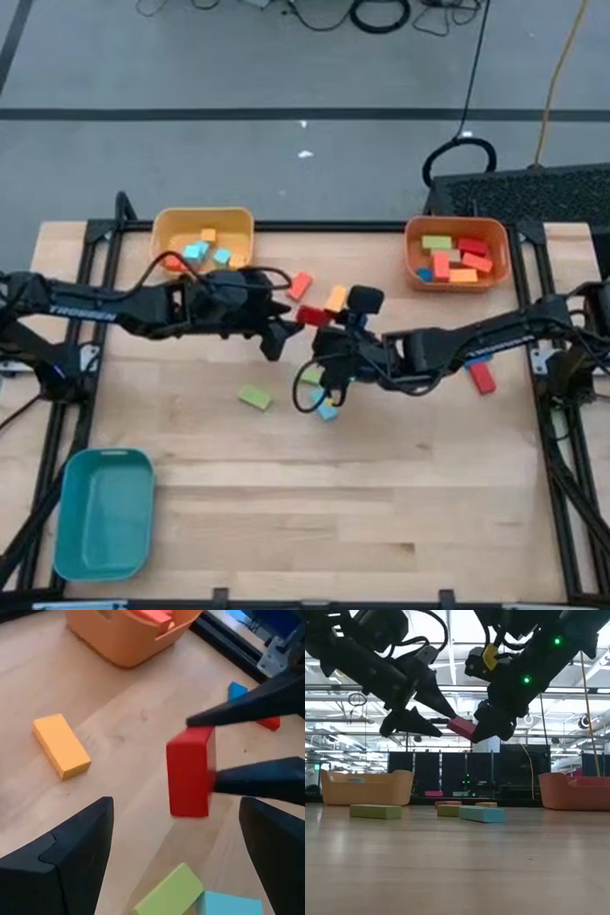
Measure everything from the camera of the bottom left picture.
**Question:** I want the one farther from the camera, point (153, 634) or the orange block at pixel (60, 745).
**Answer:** point (153, 634)

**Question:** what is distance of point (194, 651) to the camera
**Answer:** 18.7 inches

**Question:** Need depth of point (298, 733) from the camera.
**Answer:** 18.5 inches

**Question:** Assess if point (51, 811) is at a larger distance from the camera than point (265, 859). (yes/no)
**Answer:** yes

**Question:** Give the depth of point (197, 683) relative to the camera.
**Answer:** 16.8 inches

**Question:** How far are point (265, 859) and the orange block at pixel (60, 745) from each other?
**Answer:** 8.3 inches

